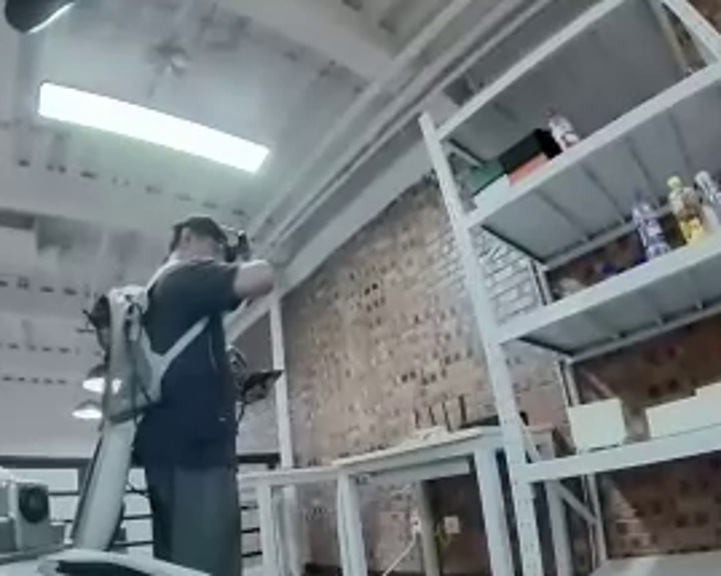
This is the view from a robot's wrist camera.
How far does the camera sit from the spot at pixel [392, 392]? ~2.20 m
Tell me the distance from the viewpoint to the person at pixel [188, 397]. ~0.96 m
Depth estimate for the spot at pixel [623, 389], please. ~1.34 m
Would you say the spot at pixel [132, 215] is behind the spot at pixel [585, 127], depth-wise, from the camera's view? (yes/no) yes
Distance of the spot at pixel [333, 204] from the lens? ~2.95 m
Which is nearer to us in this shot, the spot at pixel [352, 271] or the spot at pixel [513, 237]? the spot at pixel [513, 237]
